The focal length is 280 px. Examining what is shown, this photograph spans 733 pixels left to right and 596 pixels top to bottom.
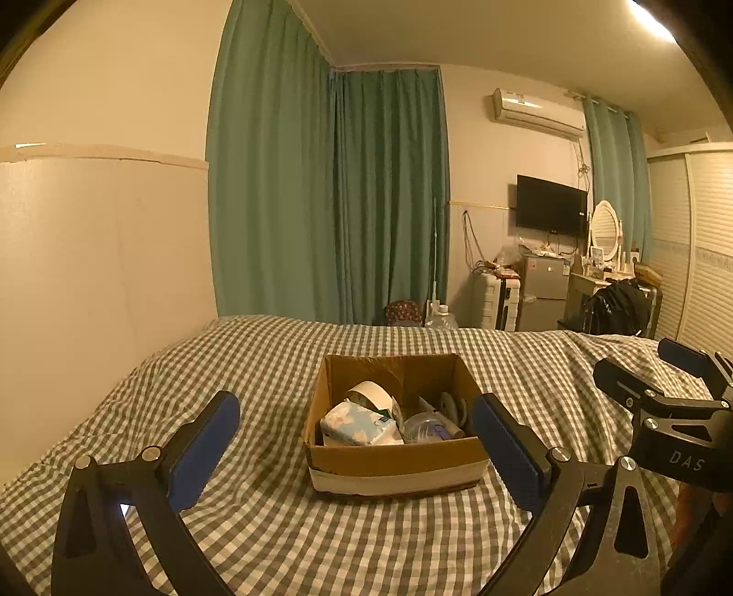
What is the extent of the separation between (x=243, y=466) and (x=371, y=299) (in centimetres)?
212.9

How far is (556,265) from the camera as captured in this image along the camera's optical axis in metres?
1.597

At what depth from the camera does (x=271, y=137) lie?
3.485 ft

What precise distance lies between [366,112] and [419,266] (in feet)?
4.646

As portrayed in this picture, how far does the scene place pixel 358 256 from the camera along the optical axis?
2306mm

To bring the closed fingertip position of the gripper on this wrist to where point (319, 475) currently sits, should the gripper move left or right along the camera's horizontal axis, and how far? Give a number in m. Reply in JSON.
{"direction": "left", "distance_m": 0.039}

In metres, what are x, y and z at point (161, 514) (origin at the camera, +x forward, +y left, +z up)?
(0.042, 0.046, -0.047)

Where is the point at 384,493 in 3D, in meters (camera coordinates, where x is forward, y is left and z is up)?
(0.276, -0.033, -0.205)

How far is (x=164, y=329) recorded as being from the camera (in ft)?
1.872

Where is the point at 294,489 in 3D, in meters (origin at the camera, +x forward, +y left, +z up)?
(0.296, 0.075, -0.218)

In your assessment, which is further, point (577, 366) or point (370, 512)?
point (577, 366)

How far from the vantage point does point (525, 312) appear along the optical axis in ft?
5.643

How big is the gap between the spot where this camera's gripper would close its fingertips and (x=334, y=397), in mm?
320

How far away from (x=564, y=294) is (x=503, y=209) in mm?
813

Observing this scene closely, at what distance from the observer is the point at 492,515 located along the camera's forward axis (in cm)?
23.7

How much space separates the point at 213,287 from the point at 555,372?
911 mm

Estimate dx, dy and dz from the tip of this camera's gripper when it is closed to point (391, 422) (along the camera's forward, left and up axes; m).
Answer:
(0.161, -0.040, -0.084)

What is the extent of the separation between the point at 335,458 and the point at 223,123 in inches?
40.31

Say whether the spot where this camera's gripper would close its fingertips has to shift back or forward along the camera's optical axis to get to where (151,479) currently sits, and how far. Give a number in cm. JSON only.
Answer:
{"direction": "back", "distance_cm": 8.0}

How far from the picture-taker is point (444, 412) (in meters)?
0.403

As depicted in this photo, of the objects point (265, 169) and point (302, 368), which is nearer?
point (302, 368)

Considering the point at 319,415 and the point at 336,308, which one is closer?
the point at 319,415

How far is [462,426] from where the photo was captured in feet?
1.167

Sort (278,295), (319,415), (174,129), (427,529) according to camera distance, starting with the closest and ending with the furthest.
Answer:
(427,529)
(319,415)
(174,129)
(278,295)

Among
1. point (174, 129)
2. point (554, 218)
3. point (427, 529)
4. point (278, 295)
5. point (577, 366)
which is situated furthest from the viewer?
point (554, 218)

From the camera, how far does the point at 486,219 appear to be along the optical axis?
1.967 meters

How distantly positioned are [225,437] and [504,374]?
0.553 m
